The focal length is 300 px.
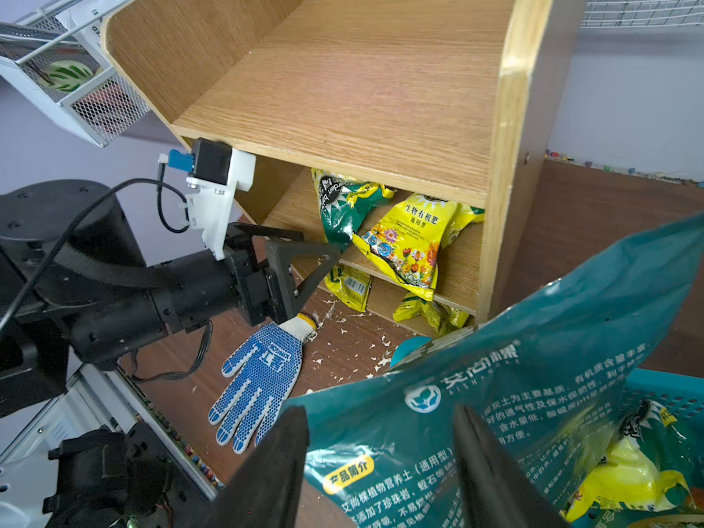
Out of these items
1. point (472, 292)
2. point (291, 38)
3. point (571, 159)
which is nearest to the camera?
point (472, 292)

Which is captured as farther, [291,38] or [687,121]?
[687,121]

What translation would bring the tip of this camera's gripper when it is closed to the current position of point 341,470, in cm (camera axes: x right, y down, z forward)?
(-1.3, 4.7, 5.5)

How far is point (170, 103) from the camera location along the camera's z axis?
280 millimetres

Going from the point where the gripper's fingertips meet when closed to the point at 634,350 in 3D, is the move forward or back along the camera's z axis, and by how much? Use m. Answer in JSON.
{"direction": "forward", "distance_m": 0.032}

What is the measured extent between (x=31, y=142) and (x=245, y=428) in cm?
50.3

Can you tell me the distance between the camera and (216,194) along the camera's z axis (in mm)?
247

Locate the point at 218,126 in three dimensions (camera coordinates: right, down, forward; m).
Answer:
(-0.116, -0.113, 0.268)

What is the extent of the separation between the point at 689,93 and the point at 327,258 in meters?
0.566

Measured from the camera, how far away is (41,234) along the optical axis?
0.171 m

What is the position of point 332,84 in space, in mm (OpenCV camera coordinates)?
(-16, -148, 260)

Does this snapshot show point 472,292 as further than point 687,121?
No

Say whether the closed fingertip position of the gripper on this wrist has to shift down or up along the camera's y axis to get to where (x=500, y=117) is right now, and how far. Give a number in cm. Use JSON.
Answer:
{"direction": "up", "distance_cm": 10.6}

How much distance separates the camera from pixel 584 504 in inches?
10.28

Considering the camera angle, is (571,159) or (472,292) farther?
(571,159)

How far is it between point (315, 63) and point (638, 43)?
46.3 cm

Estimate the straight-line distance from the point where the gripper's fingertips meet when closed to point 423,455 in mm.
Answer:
60

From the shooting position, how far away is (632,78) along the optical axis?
40.9cm

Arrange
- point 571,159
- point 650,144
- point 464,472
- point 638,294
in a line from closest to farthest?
point 464,472
point 638,294
point 650,144
point 571,159

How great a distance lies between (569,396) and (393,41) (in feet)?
0.974

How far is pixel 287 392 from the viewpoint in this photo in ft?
1.514

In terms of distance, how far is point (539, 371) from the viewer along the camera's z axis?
0.133 meters

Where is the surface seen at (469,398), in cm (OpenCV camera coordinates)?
(5.5, 5.8, 13.5)

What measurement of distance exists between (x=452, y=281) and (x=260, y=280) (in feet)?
0.615

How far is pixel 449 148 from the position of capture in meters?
0.184

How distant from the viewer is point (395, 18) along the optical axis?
0.964 ft

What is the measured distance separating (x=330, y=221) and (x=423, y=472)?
24.3cm
